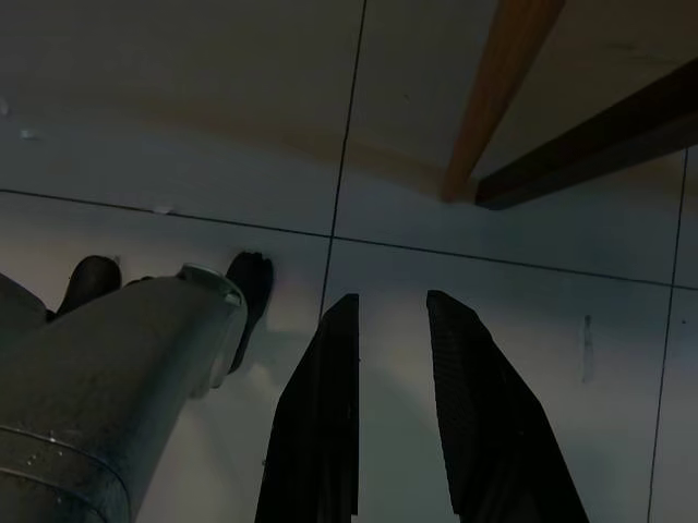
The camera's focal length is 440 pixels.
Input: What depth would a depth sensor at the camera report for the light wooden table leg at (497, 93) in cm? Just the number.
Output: 44.6
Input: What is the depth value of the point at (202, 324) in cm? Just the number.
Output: 25.3
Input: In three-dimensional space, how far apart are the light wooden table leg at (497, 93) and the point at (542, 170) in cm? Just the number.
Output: 12.4
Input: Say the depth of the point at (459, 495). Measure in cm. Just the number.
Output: 7.4
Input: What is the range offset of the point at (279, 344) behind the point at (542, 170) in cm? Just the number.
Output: 15.3
